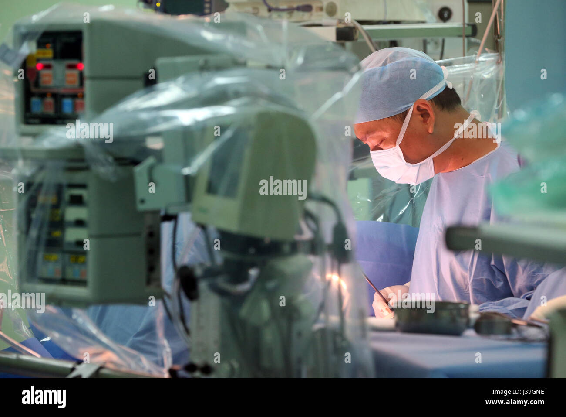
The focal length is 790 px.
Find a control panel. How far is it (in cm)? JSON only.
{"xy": [58, 232], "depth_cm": 99.4}
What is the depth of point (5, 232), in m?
1.533
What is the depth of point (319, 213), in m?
0.953
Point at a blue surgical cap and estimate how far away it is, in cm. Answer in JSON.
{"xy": [397, 81], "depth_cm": 147.3}
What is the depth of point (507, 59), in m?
1.682
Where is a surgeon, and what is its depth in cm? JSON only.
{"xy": [458, 184], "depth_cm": 160.6}
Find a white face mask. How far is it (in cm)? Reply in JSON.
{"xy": [401, 167], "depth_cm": 159.9}
